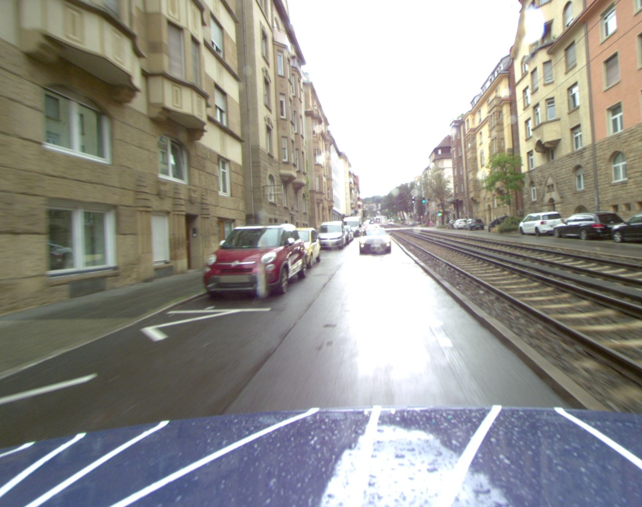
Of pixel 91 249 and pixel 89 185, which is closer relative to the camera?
pixel 89 185

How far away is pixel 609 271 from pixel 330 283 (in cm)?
803

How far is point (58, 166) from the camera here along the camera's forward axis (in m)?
8.62

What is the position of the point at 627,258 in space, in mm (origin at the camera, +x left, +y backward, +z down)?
(-10528, -10658, 216)

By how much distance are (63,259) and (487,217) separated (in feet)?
160

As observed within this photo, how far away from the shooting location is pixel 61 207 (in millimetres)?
8872

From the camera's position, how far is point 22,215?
786cm

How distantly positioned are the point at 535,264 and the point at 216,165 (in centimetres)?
1345

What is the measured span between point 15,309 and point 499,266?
39.3ft

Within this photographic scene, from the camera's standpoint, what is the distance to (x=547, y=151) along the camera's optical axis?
29.2 meters

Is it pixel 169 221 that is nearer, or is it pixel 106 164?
pixel 106 164

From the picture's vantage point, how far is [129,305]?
856 centimetres

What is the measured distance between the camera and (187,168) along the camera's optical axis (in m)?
14.0

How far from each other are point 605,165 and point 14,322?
97.4 ft

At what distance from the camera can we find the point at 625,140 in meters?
19.3

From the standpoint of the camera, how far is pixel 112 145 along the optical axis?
10.2 m

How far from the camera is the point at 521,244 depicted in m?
17.2

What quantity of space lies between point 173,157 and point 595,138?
2672 centimetres

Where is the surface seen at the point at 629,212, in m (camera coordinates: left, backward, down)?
(-19.96, -19.83, -2.61)

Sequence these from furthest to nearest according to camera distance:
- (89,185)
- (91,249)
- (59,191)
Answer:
(91,249)
(89,185)
(59,191)

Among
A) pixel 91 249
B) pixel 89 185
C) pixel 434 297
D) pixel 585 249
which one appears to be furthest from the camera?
pixel 585 249

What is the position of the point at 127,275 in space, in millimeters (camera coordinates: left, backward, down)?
(5050, -10656, 545)

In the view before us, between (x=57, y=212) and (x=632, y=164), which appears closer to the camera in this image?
(x=57, y=212)
